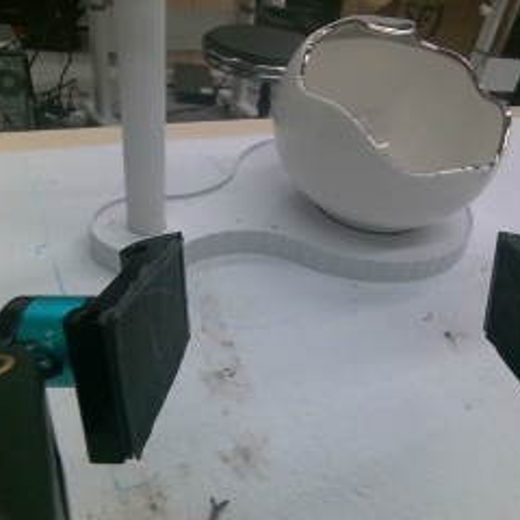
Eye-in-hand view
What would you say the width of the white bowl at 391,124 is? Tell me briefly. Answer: 0.123m or so.
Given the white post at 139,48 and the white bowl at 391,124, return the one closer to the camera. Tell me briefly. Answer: That would be the white post.
